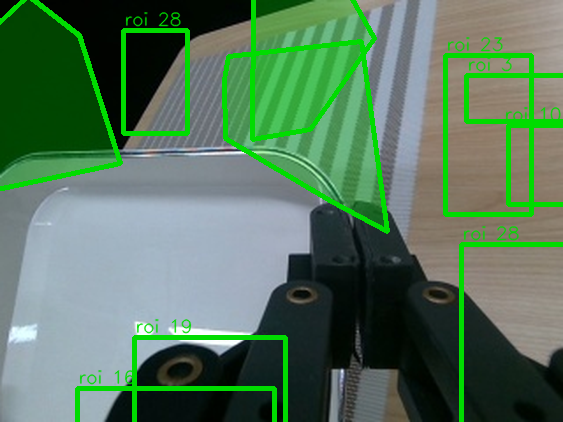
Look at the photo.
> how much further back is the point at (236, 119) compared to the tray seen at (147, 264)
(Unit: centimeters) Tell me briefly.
The point at (236, 119) is farther by 19.2cm.
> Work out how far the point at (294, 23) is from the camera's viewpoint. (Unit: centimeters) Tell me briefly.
Around 39.3cm.
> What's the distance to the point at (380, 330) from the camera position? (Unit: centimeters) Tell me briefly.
Maybe 7.7cm.
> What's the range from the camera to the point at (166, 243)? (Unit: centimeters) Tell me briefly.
The camera is 16.2cm from the point at (166, 243).
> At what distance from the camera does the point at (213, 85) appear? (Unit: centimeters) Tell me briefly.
The camera is 40.7cm from the point at (213, 85).
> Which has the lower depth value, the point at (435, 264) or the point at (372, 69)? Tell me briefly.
The point at (435, 264) is in front.
